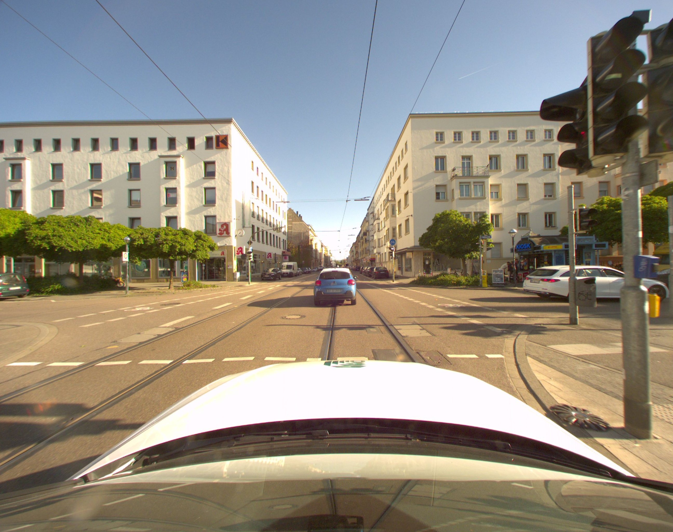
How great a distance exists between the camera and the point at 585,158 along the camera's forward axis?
2.32 meters

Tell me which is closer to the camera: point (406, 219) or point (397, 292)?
point (397, 292)

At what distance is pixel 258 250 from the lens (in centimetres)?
3646

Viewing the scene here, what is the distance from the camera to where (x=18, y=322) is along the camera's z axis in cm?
837

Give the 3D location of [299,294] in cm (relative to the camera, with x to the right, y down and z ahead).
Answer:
(-246, 173, 1470)

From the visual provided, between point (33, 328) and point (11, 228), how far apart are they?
19.4 meters

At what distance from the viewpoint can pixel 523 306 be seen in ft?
29.9

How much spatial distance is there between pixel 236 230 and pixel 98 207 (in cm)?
1504

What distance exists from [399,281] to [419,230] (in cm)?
668

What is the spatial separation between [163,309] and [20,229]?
20.5m

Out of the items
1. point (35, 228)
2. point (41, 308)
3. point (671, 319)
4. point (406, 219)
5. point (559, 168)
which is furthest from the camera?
point (406, 219)

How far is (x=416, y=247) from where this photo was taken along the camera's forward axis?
26663 mm

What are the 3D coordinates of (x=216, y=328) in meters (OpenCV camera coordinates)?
(-3.27, 1.66, 6.60)

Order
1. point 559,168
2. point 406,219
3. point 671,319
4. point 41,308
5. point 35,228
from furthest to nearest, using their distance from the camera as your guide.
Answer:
point 406,219 → point 35,228 → point 41,308 → point 671,319 → point 559,168

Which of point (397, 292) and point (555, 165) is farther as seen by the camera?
point (397, 292)

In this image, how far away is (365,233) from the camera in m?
78.4

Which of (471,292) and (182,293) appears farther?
(182,293)

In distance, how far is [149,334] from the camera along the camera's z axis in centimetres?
615

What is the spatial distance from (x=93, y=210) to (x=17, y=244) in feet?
41.9

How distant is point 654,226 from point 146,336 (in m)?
27.6

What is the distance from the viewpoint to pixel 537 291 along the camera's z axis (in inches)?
417

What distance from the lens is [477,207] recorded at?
26.8 m

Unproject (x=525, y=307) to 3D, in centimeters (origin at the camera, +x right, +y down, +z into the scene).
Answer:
(670, 153, 915)
